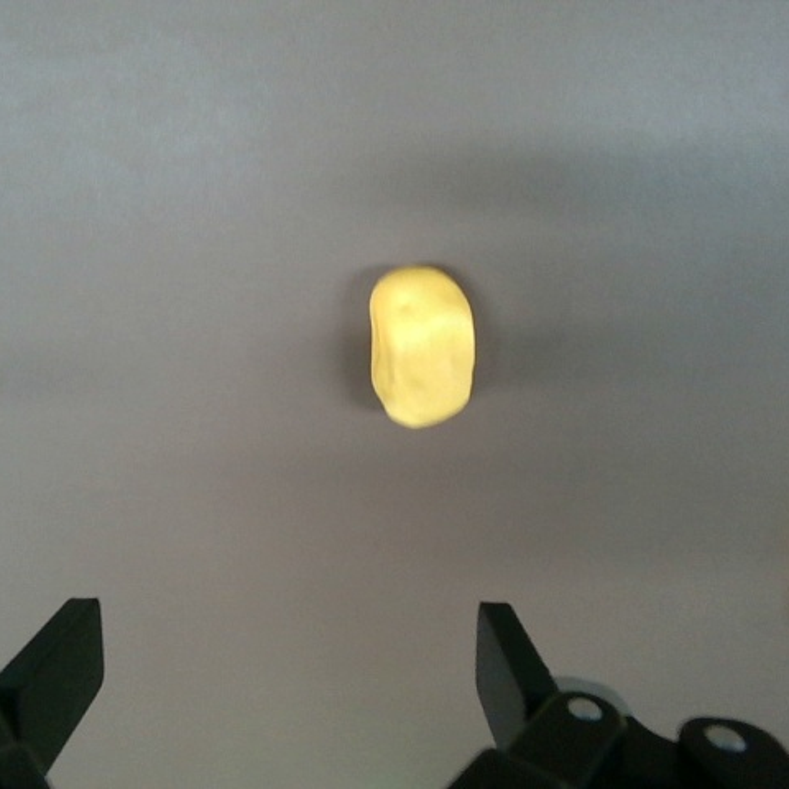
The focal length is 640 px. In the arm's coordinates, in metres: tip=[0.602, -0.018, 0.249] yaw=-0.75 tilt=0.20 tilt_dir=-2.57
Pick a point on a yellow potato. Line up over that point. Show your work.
Yellow potato: pixel (421, 365)
Spot straight below the gripper: (333, 392)
Offset right in the image ≈ 0.049 m
Offset up in the image ≈ 0.032 m
Image right, in the arm's axes = (cos(yaw), sin(yaw)) = (cos(-0.75), sin(-0.75)) = (0.732, -0.682)
Image up, in the arm's axes = (-sin(yaw), cos(yaw)) = (0.682, 0.732)
Move = offset right × image right + offset up × image up = 0.049 × (0.732, -0.682) + 0.032 × (0.682, 0.732) = (0.058, -0.010) m
New position = tip + move = (0.602, -0.018) + (0.058, -0.010) = (0.660, -0.028) m
Distance to move = √(0.058² + (-0.010)²) = 0.059 m
Lined up to begin with (within 0.02 m)? 0.059 ≥ 0.02, so no
